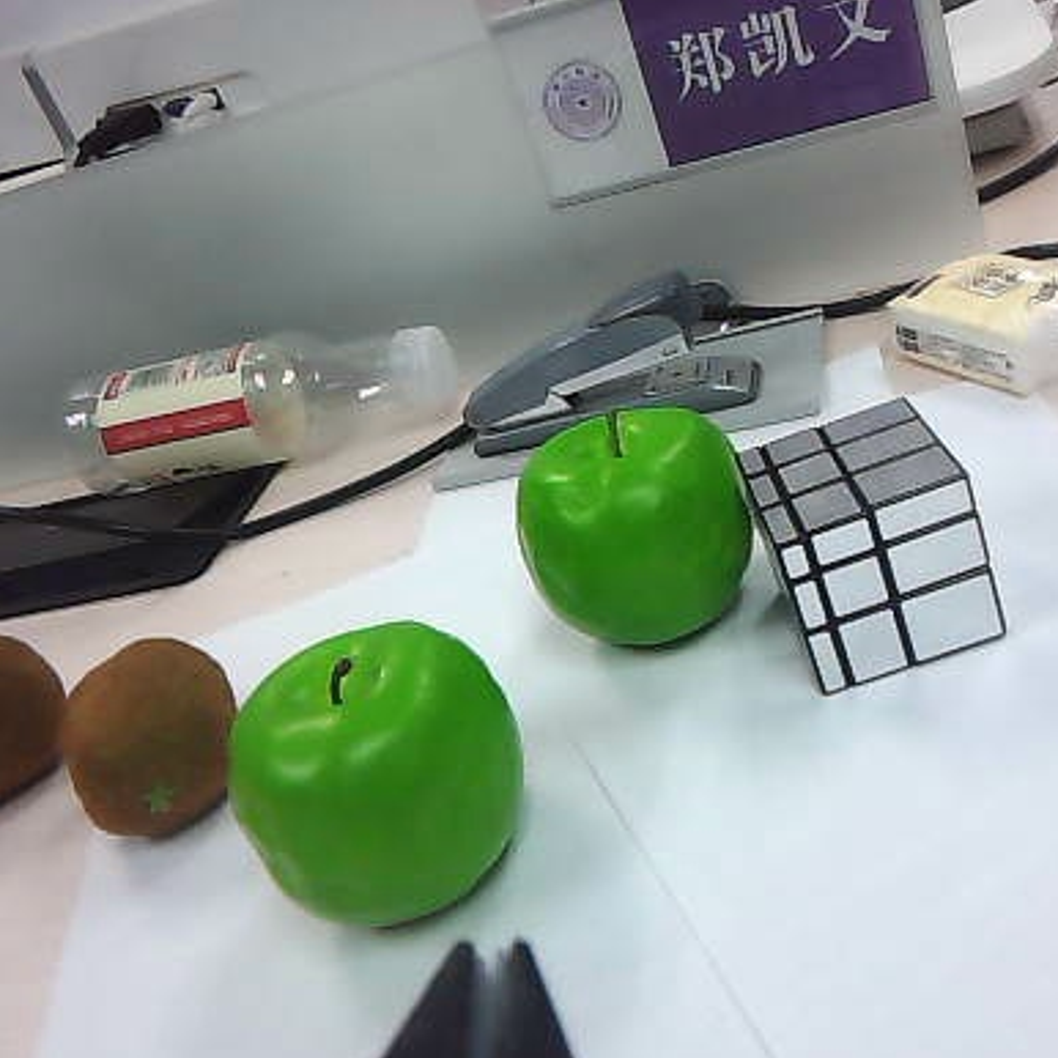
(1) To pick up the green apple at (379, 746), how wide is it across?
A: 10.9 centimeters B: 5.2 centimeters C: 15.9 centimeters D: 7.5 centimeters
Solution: D
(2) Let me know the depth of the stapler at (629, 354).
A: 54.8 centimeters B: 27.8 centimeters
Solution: A
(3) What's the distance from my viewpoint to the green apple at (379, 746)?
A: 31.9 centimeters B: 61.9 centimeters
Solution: A
